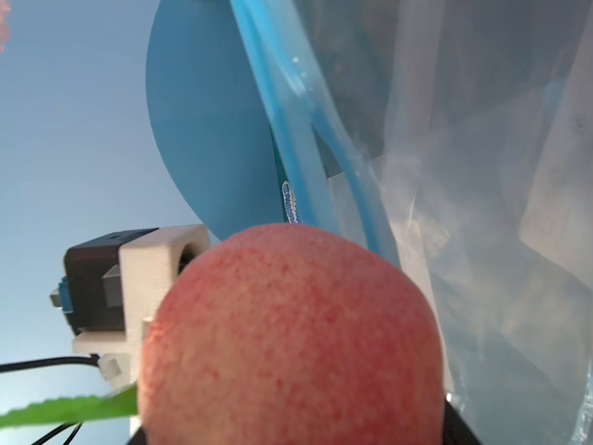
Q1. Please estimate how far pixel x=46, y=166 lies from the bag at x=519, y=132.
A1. approx. 63.7 centimeters

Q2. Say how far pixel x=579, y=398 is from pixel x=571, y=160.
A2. approx. 12.4 centimeters

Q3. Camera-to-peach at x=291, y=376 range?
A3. approx. 7.0 centimeters

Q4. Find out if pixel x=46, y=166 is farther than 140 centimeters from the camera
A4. nope

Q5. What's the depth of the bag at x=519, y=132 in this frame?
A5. approx. 20.3 centimeters

